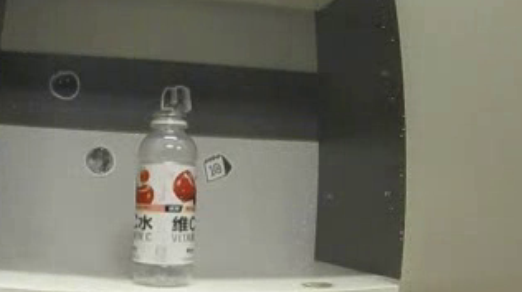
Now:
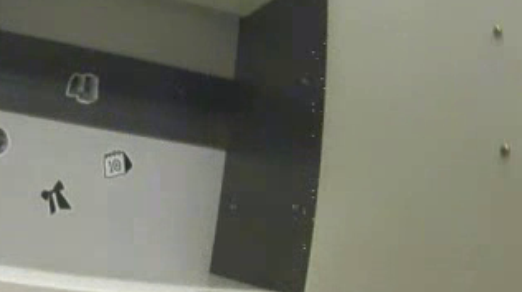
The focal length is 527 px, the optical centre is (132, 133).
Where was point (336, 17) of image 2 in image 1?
[403, 11]
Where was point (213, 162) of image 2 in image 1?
[308, 155]
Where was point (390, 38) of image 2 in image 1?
[455, 32]
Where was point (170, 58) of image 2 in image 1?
[254, 62]
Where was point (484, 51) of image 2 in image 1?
out of view
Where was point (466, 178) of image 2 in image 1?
out of view
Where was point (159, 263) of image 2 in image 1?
[265, 257]
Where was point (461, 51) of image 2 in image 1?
[520, 43]
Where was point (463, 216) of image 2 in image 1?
out of view
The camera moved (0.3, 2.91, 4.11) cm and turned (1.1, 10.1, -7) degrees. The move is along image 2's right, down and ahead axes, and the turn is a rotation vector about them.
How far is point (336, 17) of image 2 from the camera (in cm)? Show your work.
Match in image 1: (403, 11)
Lens distortion: too large to triangulate
Depth by eye ~ 50.0 cm
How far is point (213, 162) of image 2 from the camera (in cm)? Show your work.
Match in image 1: (308, 155)
Lens distortion: too large to triangulate
Depth by eye ~ 71.8 cm
